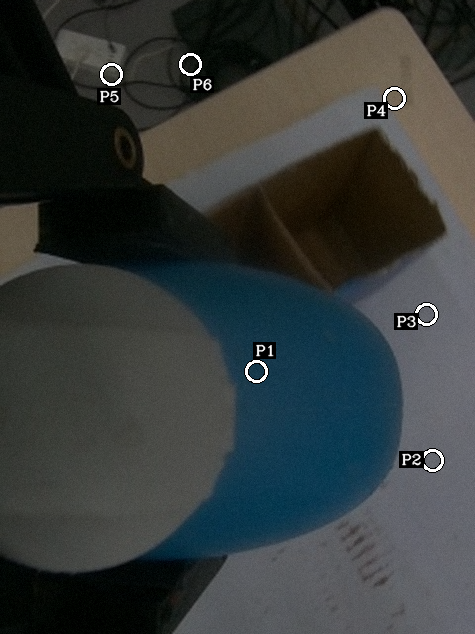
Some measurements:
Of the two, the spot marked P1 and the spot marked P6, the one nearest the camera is the spot marked P1.
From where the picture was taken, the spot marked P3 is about 464 millimeters away.
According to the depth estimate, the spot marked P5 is 1310 millimeters from the camera.
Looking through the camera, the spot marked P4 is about 520 millimeters away.
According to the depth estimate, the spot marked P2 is 433 millimeters from the camera.
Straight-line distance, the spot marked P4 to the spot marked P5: 1064 millimeters.
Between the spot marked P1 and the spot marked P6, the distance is 1428 millimeters.
